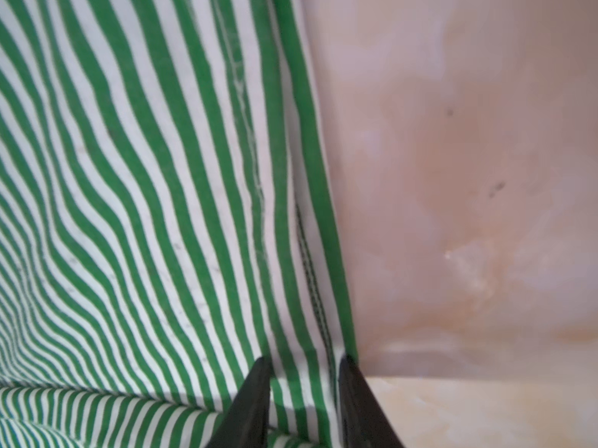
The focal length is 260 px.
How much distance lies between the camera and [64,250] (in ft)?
0.332

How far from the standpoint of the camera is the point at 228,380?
10.9 centimetres

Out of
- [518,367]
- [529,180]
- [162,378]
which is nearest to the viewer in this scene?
[529,180]

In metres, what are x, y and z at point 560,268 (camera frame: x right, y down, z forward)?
(0.064, 0.010, 0.061)

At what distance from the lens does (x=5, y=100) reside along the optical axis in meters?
0.080

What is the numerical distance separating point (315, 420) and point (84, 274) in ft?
0.350

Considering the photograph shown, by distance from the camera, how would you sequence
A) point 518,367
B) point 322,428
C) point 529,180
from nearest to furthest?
point 529,180 → point 518,367 → point 322,428

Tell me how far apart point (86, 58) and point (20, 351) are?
0.159 meters

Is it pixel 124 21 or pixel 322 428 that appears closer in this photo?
pixel 124 21

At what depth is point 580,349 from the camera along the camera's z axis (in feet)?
0.226

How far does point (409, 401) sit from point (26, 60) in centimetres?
15.6

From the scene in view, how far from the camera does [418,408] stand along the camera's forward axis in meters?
0.092

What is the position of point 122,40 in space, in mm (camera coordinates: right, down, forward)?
(-44, -43, 65)

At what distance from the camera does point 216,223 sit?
8.0cm

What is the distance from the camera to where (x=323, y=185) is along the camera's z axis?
0.066 m

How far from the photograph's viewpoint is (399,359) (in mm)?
85

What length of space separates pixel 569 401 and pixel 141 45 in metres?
0.154

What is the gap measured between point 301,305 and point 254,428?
0.032 meters

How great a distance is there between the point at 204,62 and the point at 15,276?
128 millimetres

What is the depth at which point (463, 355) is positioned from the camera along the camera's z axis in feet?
0.256

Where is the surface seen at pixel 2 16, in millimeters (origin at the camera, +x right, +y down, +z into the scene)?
(-78, -51, 69)

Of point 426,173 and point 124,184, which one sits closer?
point 426,173
